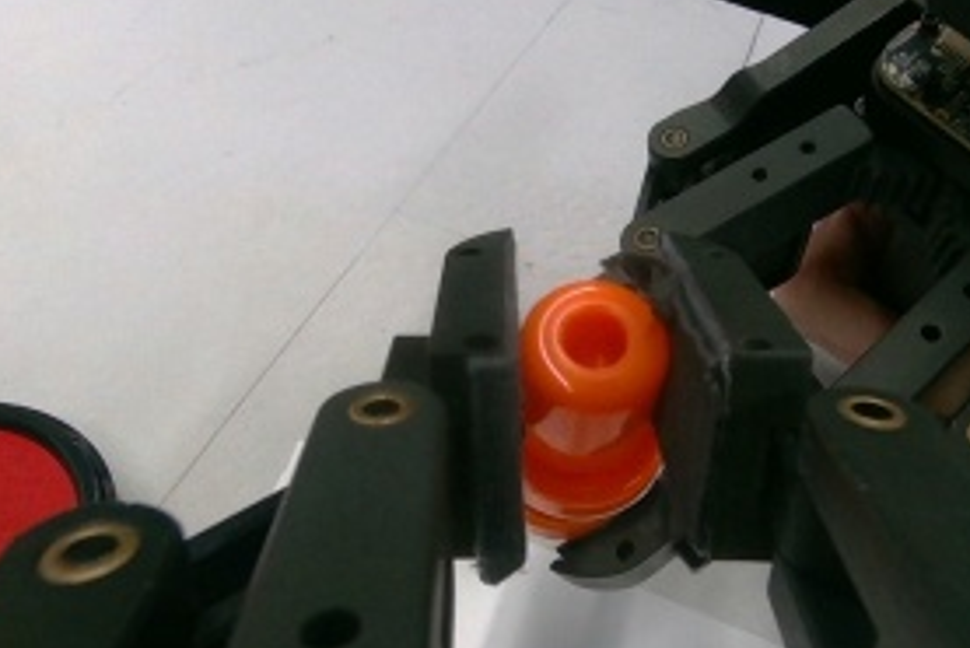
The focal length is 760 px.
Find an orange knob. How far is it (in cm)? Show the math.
Location: (597, 355)
Edges: (595, 281), (595, 527)
Size in the image = 527 - 281 = 246 px
True size ≈ 3.5 cm
Distance = focal length * true size / size in the image = 760 * 3.5 / 246 = 10.8 cm
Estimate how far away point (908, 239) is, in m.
0.165
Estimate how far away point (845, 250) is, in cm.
17.9
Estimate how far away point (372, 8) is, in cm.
33.0
